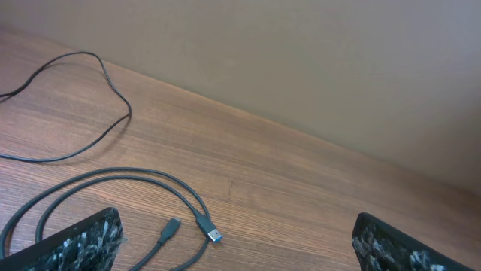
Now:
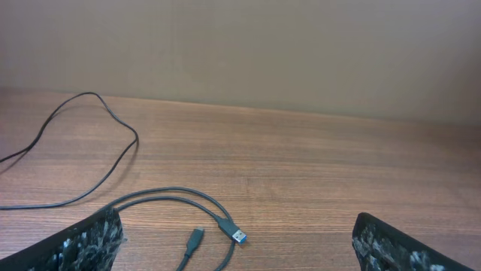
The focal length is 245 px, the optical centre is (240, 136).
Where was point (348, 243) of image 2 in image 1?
[314, 264]
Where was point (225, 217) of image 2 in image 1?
[203, 213]
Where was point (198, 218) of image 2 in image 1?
[176, 208]
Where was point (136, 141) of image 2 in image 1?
[129, 116]
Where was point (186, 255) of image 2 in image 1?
[159, 243]
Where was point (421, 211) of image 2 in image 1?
hidden
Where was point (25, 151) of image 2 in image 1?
[9, 96]
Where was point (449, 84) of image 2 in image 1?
[431, 138]
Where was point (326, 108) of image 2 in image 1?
[317, 131]
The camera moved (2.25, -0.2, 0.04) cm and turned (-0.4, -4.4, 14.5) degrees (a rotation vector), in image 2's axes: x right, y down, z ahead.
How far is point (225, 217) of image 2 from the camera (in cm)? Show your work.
Match in image 1: (203, 213)
Lens distortion: small
Corrected for the turn = (203, 213) rotated by (0.4, 4.4, -14.5) degrees = (242, 215)
Disparity in x = 242 - 225 = 17 px
Pixels from centre = 242 - 240 = 2 px
Depth = (focal length * move right - pixels from centre * move ahead) / disparity = (245 * 2.25 - 2 * 0.04) / 17 = (551.25 - 0.08) / 17 = 551.17 / 17 = 32.4 cm
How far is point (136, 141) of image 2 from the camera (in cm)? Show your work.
Match in image 1: (129, 116)
Lens distortion: small
Corrected for the turn = (129, 116) rotated by (0.4, 4.4, -14.5) degrees = (149, 140)
Disparity in x = 149 - 136 = 13 px
Pixels from centre = 149 - 240 = -91 px
Depth = (focal length * move right - pixels from centre * move ahead) / disparity = (245 * 2.25 - (-91) * 0.04) / 13 = (551.25 - (-3.64)) / 13 = 554.89 / 13 = 42.7 cm
